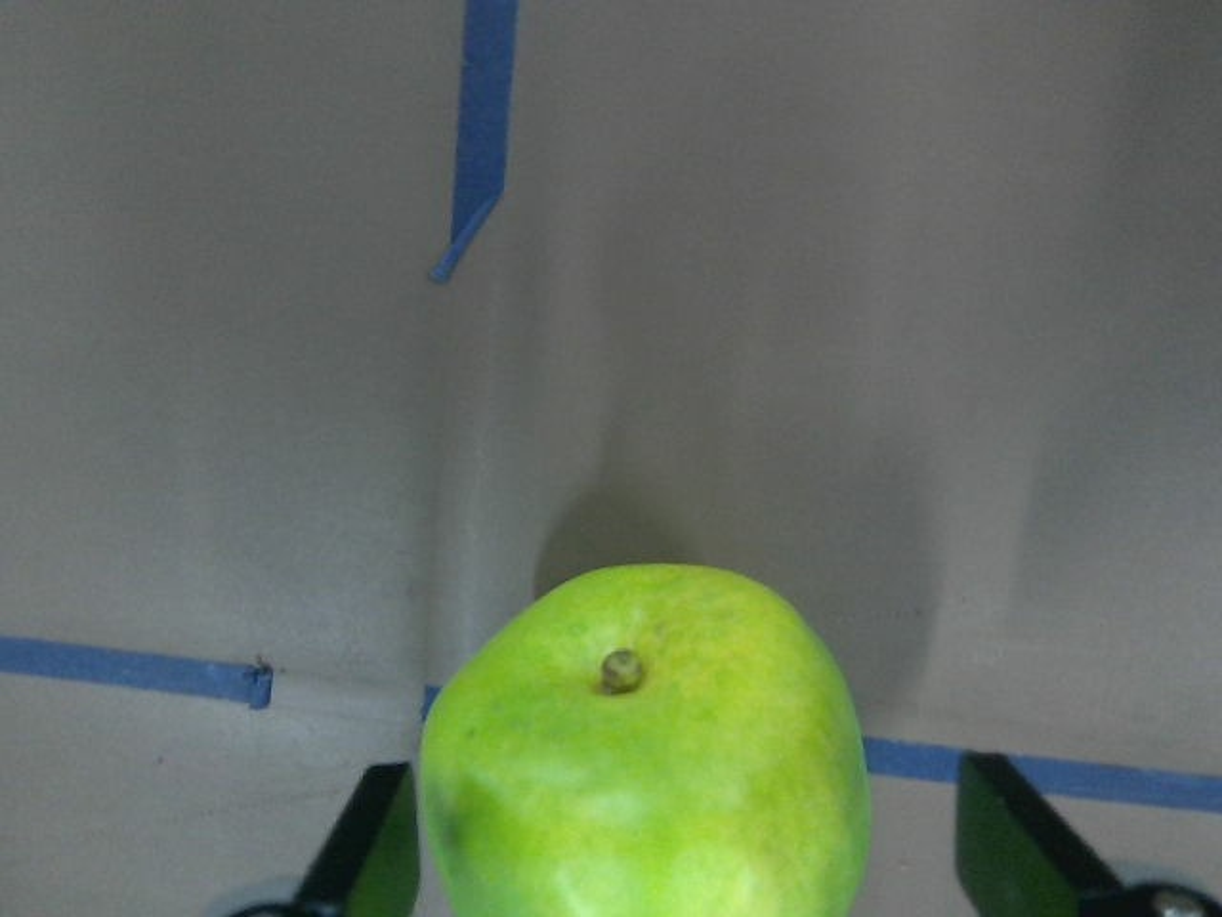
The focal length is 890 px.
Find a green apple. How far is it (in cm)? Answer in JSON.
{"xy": [642, 753], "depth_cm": 14.1}
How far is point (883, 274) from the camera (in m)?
0.18
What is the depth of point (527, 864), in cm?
13.8
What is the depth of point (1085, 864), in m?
0.11
